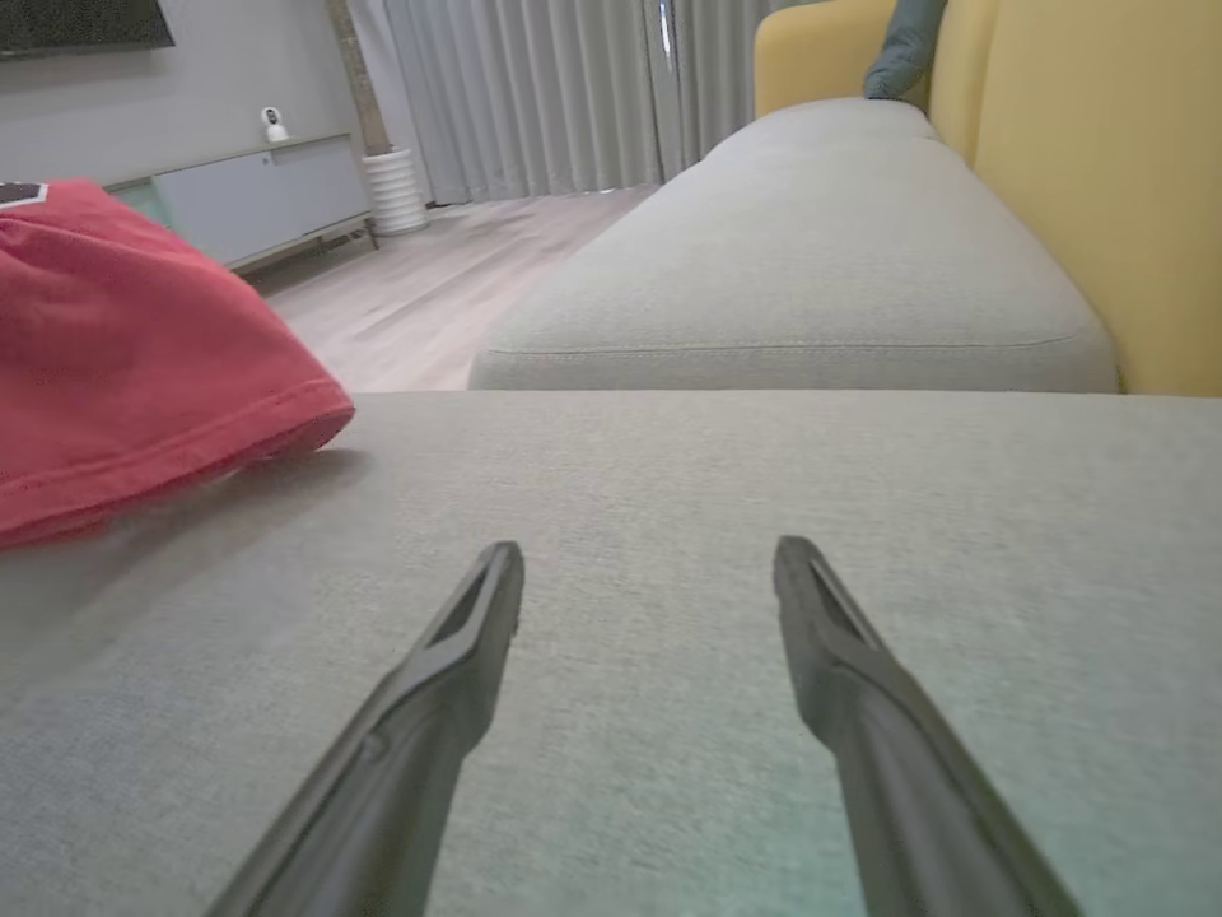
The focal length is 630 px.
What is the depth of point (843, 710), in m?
0.077
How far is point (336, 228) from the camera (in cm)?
271.3
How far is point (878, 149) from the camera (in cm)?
106.3
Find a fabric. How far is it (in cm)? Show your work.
Pixel: (93, 373)
Edges: (33, 184), (149, 499)
Apparent size = sqrt((149 - 33)**2 + (499 - 184)**2) = 336 px
True size ~ 13.9 cm
Depth = focal length * true size / apparent size = 630 * 13.9 / 336 = 26.1 cm
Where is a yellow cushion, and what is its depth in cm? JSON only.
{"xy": [1218, 131], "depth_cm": 37.1}
